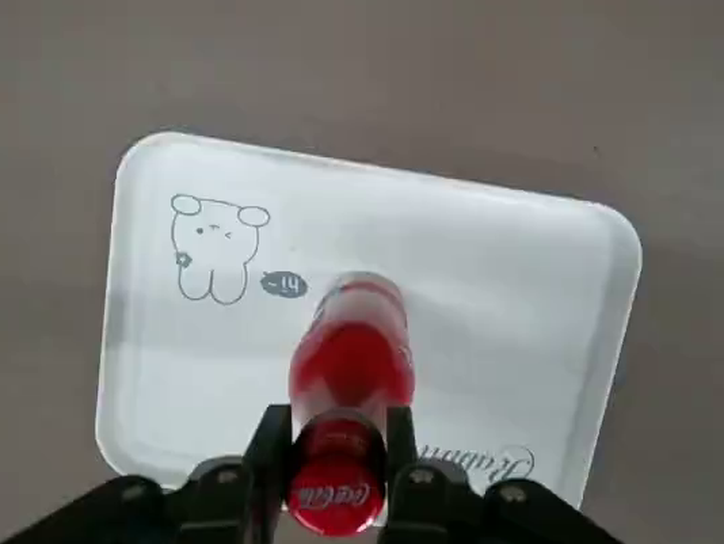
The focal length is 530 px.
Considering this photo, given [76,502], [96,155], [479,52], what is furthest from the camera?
[96,155]

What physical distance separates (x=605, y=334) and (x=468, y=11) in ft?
0.67

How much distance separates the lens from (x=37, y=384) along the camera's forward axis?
34.2 cm

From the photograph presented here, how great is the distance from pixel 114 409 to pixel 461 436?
0.731 feet

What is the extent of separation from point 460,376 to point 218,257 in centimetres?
16.4

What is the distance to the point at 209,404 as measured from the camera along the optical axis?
0.34 m

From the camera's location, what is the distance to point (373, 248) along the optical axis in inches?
12.34

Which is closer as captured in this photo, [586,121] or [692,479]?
[586,121]

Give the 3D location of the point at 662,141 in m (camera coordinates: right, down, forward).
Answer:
(0.173, -0.075, 0.297)

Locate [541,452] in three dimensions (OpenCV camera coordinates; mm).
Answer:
(113, 114, 331)

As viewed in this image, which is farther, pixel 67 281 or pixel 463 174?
pixel 67 281

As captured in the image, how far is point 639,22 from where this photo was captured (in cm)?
28.7

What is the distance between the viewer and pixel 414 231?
0.31m

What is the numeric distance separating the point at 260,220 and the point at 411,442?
21.4 cm

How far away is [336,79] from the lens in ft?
0.98

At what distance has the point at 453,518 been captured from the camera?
9.8 cm

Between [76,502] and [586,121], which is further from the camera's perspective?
[586,121]

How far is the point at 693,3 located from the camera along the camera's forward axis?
28.4 cm

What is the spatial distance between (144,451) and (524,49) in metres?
0.34

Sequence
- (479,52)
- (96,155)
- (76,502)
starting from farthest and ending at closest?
(96,155)
(479,52)
(76,502)

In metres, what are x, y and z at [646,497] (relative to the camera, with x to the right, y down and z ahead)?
(0.183, 0.145, 0.336)

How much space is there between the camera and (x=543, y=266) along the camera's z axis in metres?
0.31

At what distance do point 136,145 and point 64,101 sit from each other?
5.0 centimetres
